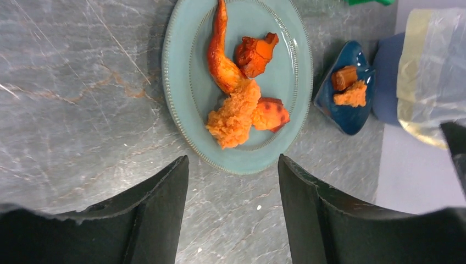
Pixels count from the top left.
Q1. Where would the blue dish at column 348, row 116 land, bottom or top, once the image is given a quarter-turn clockwise?
A1. Bottom

Q2. Should a planner that only sees the left half of the picture be able to grasp the blue dish at column 348, row 116?
A2. No

